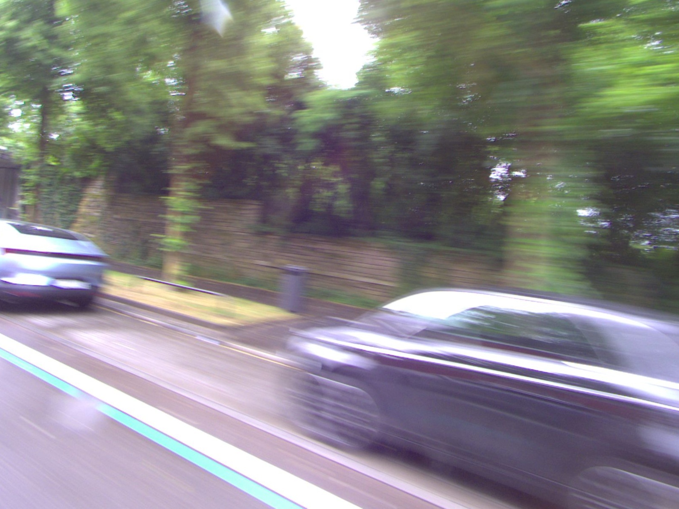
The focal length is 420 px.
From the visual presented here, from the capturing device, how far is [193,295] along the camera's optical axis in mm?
10232

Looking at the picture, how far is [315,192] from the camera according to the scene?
15239 mm

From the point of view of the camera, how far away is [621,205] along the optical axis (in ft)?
34.7

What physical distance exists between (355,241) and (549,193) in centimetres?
821

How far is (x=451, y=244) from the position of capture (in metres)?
12.5

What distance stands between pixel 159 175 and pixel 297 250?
10.4m

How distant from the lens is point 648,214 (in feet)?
35.1

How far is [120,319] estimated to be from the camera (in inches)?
311

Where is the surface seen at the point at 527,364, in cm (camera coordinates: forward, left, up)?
(415, -185, -105)

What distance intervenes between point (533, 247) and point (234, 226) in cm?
1273

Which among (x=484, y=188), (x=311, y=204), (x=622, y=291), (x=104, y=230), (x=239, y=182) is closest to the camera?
(x=622, y=291)

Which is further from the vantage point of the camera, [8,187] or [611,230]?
[8,187]

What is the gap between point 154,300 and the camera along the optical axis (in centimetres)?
906

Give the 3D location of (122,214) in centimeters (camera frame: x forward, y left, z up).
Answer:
(2058, 1073, 191)

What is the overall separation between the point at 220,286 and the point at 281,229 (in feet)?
10.8

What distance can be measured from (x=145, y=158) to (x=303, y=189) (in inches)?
310

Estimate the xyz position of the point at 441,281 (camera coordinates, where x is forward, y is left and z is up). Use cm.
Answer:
(1181, -286, -73)

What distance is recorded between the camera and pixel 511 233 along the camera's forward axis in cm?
1228

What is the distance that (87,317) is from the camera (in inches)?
301

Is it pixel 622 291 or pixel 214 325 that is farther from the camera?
pixel 622 291

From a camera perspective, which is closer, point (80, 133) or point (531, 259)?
point (531, 259)

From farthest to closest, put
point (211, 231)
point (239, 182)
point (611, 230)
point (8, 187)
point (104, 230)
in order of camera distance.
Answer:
point (8, 187)
point (104, 230)
point (239, 182)
point (211, 231)
point (611, 230)

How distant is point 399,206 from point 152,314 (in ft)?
25.9
